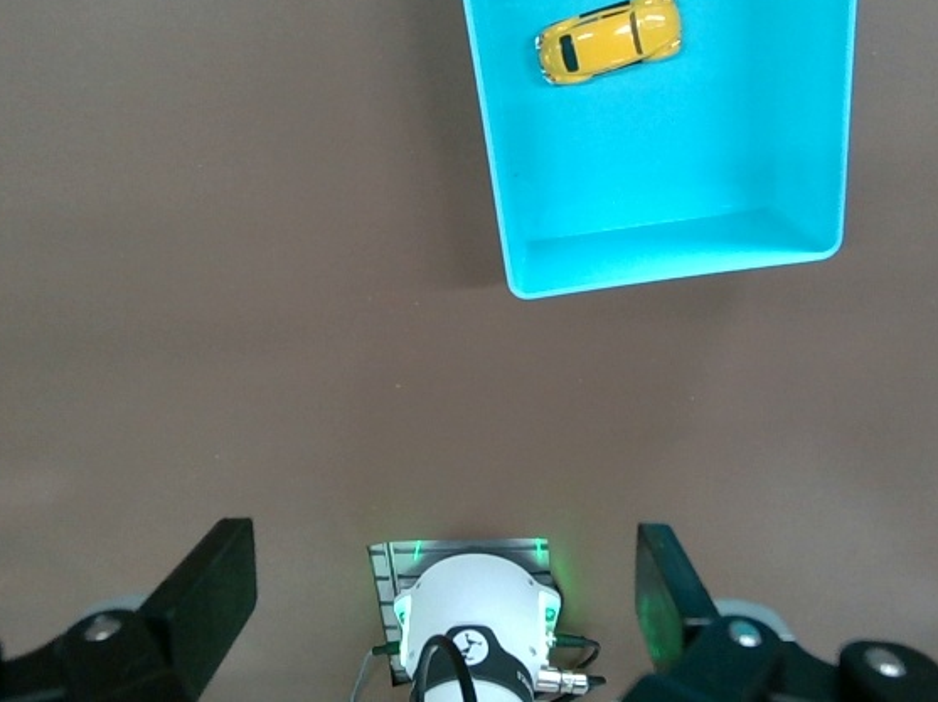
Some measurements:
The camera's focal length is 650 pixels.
**Question:** Determine how far the end effector tips are from the yellow beetle car at (637,29). Answer in inches.
**Answer:** Around 16.4 in

